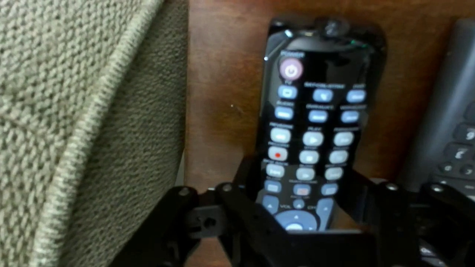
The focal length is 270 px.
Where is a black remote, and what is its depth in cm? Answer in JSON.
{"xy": [325, 56], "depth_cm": 10.5}
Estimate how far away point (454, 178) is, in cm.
13.1
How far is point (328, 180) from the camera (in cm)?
13.1
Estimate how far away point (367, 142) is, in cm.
15.3
